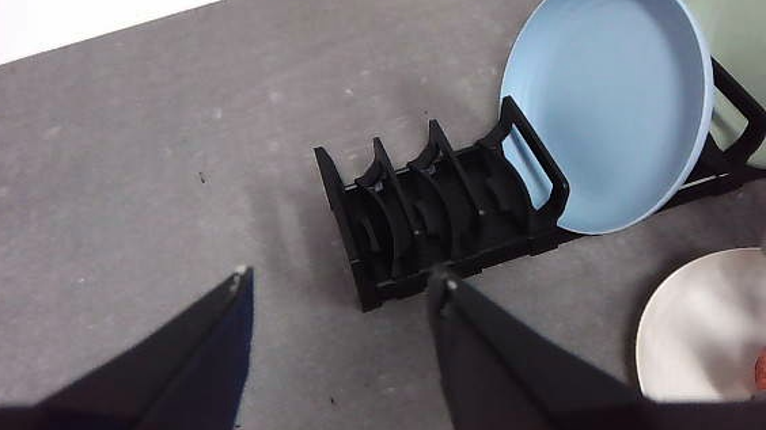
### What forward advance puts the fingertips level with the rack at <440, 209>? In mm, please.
371 millimeters

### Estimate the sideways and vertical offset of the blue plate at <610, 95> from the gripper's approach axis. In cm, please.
right by 20.9 centimeters; down by 4.8 centimeters

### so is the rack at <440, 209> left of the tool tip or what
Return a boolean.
false

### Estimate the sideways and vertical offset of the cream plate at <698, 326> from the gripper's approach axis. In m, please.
right by 0.262 meters; down by 0.200 meters

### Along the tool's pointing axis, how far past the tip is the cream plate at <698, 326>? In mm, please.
269 millimeters

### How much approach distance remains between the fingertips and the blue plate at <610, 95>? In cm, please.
35.6 centimeters

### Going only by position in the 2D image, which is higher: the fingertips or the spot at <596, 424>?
the fingertips

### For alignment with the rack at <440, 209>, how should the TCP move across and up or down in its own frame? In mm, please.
right by 86 millimeters; down by 153 millimeters

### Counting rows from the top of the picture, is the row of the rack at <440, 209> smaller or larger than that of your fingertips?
smaller

